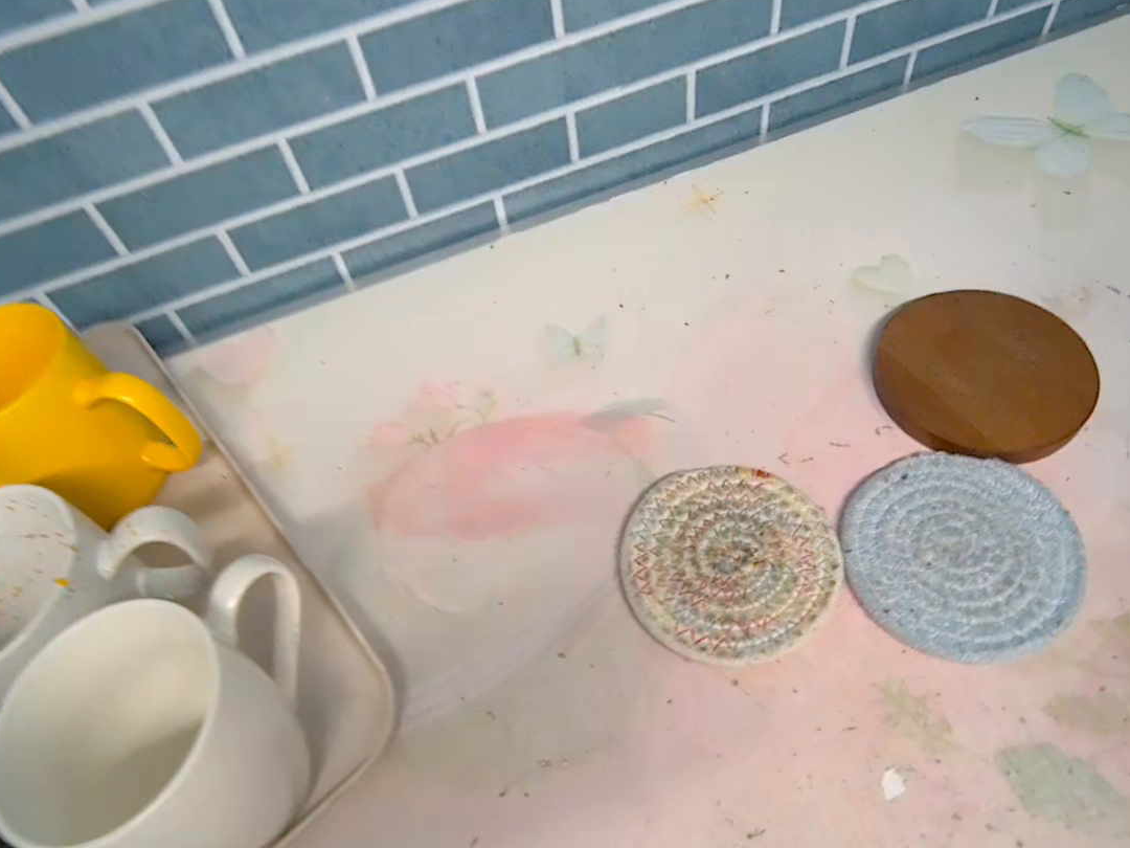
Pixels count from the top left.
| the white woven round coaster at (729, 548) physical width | 107 millimetres |
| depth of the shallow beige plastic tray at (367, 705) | 331 millimetres |
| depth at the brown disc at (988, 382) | 374 millimetres |
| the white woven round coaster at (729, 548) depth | 349 millimetres |
